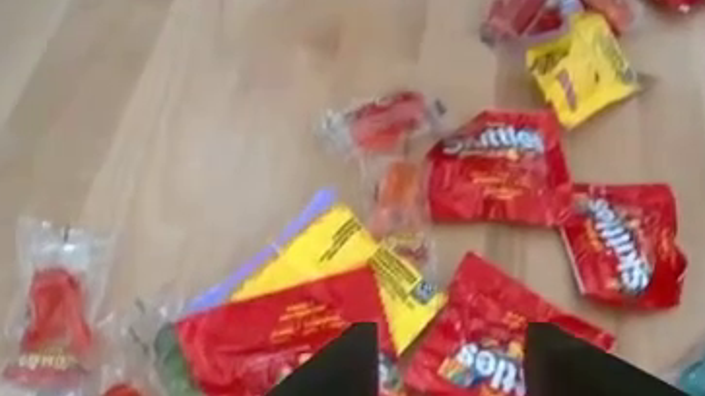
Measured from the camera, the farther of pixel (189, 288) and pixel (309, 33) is pixel (309, 33).
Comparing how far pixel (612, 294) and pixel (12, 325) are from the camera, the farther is pixel (612, 294).
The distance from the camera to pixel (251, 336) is 24.9 cm.
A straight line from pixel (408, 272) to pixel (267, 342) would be 7.1 cm long.
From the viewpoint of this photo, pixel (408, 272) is 28.1 cm away.
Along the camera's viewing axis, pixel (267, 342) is 24.9 cm out.
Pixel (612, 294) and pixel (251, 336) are 17.5 cm apart.
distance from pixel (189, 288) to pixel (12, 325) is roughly 6.9 cm
